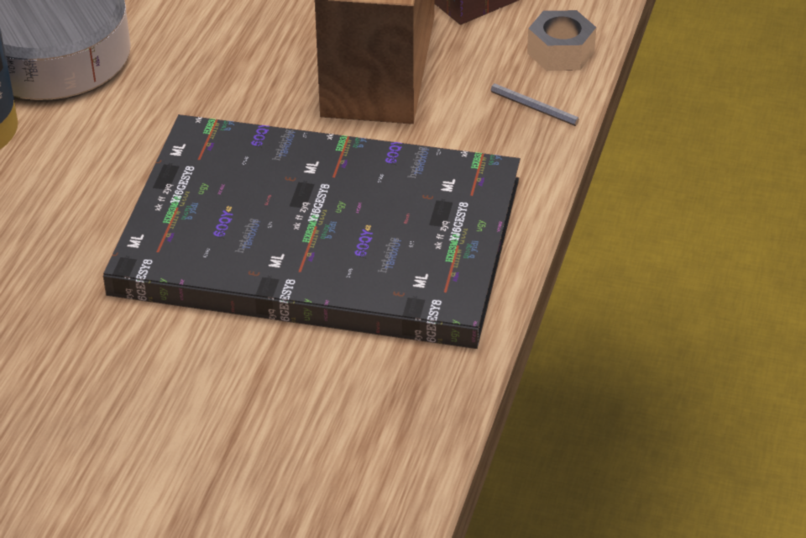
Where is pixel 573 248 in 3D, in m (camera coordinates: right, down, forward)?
(0.195, -0.023, 2.091)

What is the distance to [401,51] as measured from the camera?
3.045 feet

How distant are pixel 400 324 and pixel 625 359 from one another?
1.151 metres

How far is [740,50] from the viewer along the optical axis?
2.362 meters

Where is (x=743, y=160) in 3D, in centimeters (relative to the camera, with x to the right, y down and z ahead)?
(40.9, -13.1, 220.3)

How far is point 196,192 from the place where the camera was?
2.955 feet

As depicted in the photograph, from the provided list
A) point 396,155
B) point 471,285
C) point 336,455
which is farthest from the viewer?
point 396,155

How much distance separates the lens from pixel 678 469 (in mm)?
1851

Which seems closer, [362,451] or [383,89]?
[362,451]

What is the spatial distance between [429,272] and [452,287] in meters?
0.015

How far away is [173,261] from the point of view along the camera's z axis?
864 mm

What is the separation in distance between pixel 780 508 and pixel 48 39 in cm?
108.3

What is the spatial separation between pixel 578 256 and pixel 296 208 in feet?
3.988

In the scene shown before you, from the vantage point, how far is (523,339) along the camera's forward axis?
84.8 centimetres

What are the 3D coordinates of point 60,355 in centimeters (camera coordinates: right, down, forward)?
(-15.7, 3.9, 83.9)

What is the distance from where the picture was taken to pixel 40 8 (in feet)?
3.206

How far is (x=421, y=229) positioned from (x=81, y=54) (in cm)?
21.5

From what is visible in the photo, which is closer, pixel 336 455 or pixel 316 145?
pixel 336 455

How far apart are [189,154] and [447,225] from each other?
0.140 meters

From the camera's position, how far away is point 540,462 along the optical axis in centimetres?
185.9

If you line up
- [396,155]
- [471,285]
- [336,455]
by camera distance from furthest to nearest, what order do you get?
1. [396,155]
2. [471,285]
3. [336,455]

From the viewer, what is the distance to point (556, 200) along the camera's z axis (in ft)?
3.004
